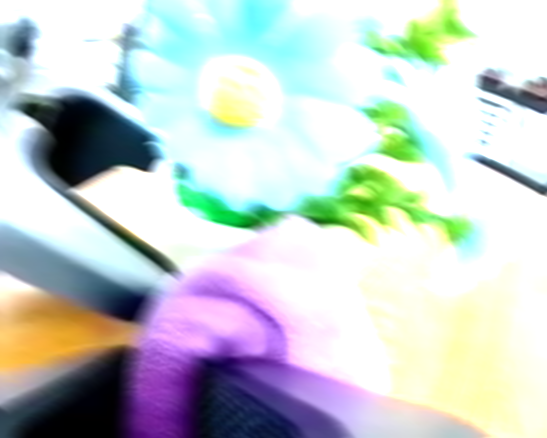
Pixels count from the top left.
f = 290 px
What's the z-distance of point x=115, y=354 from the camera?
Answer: 84mm
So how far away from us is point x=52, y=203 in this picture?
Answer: 70mm
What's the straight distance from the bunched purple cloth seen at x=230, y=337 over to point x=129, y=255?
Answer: 45mm
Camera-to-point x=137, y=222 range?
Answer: 224mm
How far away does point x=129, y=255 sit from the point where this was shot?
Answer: 85mm
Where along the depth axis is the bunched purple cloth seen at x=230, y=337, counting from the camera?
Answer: 96mm
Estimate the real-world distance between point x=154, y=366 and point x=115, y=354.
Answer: 14mm
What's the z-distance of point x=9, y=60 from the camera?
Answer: 66mm
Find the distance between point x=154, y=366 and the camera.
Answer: 86mm
